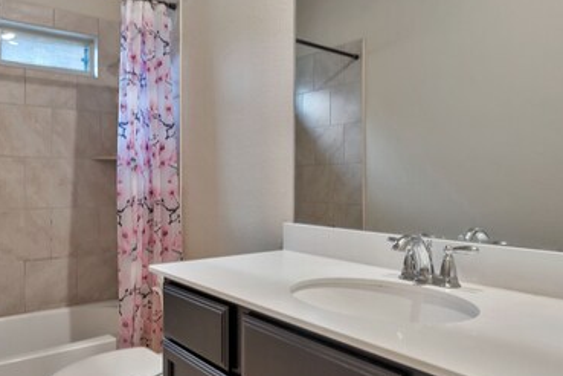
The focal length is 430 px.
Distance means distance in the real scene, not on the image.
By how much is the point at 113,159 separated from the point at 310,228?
165 cm

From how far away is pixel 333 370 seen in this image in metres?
0.80

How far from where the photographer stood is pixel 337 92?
1.54 meters

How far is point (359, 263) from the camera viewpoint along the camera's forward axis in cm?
141

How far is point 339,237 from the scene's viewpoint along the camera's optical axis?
1.48 metres

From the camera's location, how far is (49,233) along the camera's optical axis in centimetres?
249

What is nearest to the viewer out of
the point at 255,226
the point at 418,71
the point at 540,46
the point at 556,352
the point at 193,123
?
the point at 556,352

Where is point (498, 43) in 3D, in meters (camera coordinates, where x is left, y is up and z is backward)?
(-0.54, 0.37, -1.18)

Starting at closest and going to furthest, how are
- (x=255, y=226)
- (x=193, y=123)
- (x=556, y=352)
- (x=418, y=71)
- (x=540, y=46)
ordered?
(x=556, y=352) → (x=540, y=46) → (x=418, y=71) → (x=255, y=226) → (x=193, y=123)

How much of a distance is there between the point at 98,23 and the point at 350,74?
6.35 feet

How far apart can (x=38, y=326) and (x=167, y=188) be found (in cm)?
116

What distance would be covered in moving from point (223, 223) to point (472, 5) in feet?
4.17

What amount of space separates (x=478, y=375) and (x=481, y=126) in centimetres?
77

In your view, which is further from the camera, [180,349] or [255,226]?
[255,226]

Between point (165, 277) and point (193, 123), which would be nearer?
point (165, 277)

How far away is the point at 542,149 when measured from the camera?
1.10 meters

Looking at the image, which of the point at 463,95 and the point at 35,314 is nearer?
the point at 463,95

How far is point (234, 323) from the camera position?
3.40 feet

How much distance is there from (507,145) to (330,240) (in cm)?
60

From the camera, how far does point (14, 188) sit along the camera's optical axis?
92.7 inches

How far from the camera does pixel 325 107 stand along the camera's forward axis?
1.57 m

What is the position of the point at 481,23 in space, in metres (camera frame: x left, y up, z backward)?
(-0.51, 0.43, -1.21)

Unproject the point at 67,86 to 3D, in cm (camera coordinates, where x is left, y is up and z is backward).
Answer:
(133, 63, -254)
